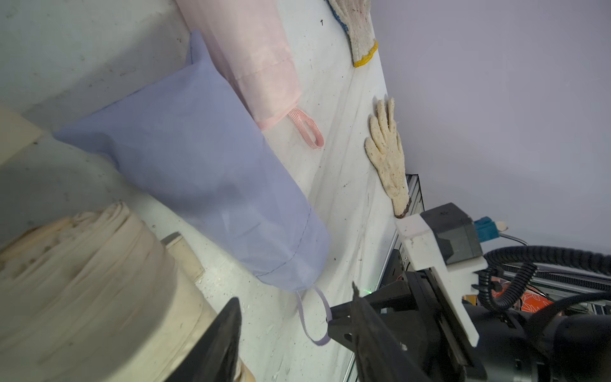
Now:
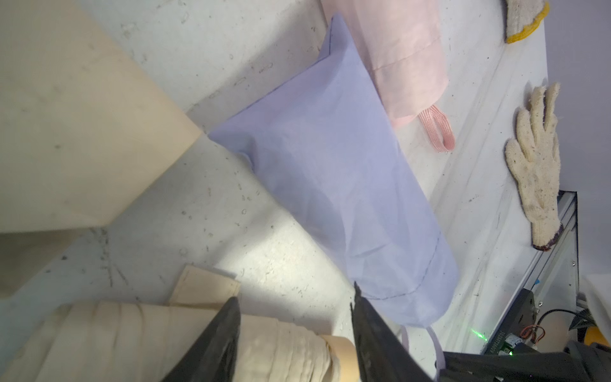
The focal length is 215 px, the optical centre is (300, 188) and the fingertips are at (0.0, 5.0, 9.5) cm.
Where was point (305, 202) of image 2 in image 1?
[176, 190]
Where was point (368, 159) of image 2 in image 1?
[236, 153]
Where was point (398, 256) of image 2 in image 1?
[274, 231]
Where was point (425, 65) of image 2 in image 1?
[274, 78]
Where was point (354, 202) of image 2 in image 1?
[225, 190]
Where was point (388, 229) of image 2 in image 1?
[261, 210]
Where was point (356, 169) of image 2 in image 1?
[222, 161]
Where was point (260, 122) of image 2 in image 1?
[117, 123]
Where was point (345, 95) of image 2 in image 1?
[205, 99]
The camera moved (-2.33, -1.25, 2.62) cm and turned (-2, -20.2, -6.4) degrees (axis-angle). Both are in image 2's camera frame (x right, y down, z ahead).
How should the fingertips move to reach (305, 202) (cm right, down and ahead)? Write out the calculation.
In image 1: (176, 190)
Lens distortion: small
Corrected for the turn = (176, 190) rotated by (2, 20.2, 6.4) degrees = (264, 174)
Disparity in x = 264 - 305 = -41 px
Pixels from centre = 264 - 300 = -36 px
Depth = (focal length * move right - pixels from centre * move ahead) / disparity = (215 * (-2.33) - (-36) * 2.62) / (-41) = (-500.95 - (-94.32)) / (-41) = -406.63 / (-41) = 9.9 cm
Right of the camera = (x - centre x) * depth / focal length = (305 - 300) * 9.9 / 215 = 0.2 cm
Down from the camera = (y - centre y) * depth / focal length = (202 - 188) * 9.9 / 215 = 0.6 cm
From the fingertips = (right, down, depth) - fingertips = (0.2, 0.6, 9.9) - (0.0, 5.0, 9.5) = (0.2, -4.4, 0.4) cm
If I closed now, would that point be between the fingertips? no
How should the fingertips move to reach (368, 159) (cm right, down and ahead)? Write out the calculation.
In image 1: (236, 153)
Lens distortion: small
Corrected for the turn = (236, 153) rotated by (2, 20.2, 6.4) degrees = (318, 144)
Disparity in x = 318 - 368 = -50 px
Pixels from centre = 318 - 300 = 18 px
Depth = (focal length * move right - pixels from centre * move ahead) / disparity = (215 * (-2.33) - 18 * 2.62) / (-50) = (-500.95 - 47.16) / (-50) = -548.11 / (-50) = 11.0 cm
Right of the camera = (x - centre x) * depth / focal length = (368 - 300) * 11.0 / 215 = 3.5 cm
Down from the camera = (y - centre y) * depth / focal length = (159 - 188) * 11.0 / 215 = -1.5 cm
From the fingertips = (right, down, depth) - fingertips = (3.5, -1.5, 11.0) - (0.0, 5.0, 9.5) = (3.5, -6.5, 1.5) cm
If I closed now, would that point be between the fingertips? no
